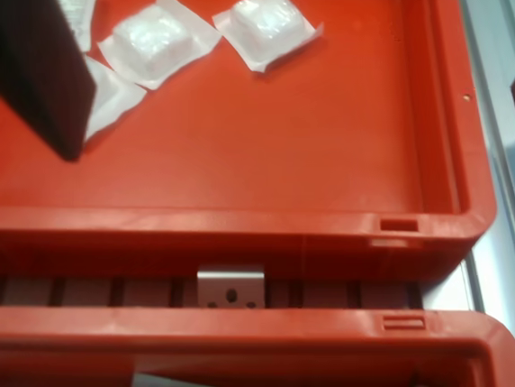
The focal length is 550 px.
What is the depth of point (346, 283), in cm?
37.3
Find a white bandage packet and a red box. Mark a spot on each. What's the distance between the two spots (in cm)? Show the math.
White bandage packet: at (265, 27), depth ≈ 45.0 cm
Red box: at (337, 164), depth ≈ 41.9 cm
Gap across the image ≈ 12.6 cm
Depth gap = 45.0 - 41.9 = 3.1 cm
Total distance = √(gap across the image² + depth gap²) = √(12.6² + 3.1²) = 13.0 cm
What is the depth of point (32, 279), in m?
0.371
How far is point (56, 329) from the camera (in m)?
0.238
